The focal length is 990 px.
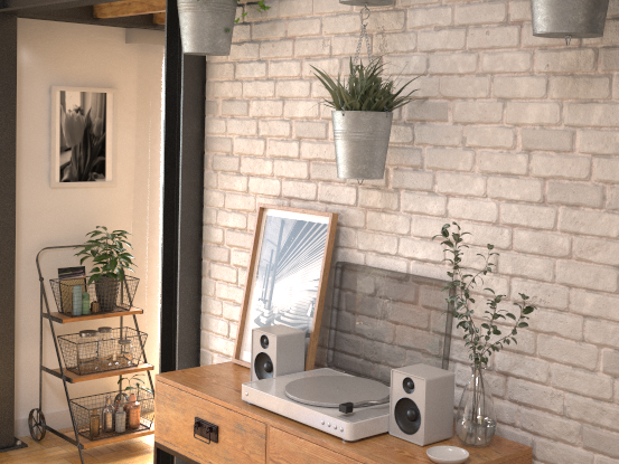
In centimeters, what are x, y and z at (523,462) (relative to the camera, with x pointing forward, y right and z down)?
(271, 58, 63)

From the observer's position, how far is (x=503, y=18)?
2763 millimetres

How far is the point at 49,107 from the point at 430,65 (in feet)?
10.6

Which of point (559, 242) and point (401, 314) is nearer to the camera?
point (559, 242)

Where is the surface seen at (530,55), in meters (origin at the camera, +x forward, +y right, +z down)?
(2.70, 0.61, -0.49)

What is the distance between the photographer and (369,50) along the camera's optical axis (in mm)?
2941

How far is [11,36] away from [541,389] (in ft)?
12.0

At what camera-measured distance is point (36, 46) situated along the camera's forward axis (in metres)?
5.54

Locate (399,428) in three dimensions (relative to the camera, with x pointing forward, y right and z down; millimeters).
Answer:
(2789, 251, 549)

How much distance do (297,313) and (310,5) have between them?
106 centimetres

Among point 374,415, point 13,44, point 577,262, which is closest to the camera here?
point 577,262

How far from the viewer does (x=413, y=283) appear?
10.1 feet

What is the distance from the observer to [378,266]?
321cm

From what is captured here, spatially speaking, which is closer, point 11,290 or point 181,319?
point 181,319

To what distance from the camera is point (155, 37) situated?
5.91 metres

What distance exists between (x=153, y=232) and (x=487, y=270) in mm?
3700

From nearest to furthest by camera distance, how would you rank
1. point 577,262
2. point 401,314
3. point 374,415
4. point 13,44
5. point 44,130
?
point 577,262 < point 374,415 < point 401,314 < point 13,44 < point 44,130

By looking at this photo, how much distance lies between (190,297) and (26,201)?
2.01m

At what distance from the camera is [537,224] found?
2713mm

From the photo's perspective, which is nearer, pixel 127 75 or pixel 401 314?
pixel 401 314

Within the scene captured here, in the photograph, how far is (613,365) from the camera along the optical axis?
101 inches

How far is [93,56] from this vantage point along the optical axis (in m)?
5.77

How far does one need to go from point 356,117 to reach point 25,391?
356 centimetres
